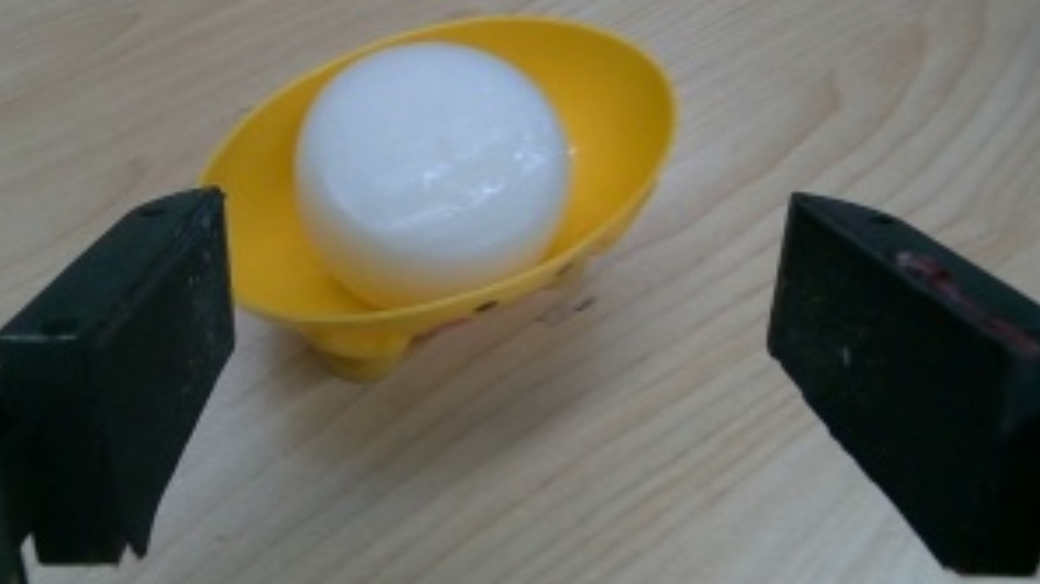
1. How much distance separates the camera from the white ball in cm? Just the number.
16.7
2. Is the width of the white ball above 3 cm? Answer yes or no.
yes
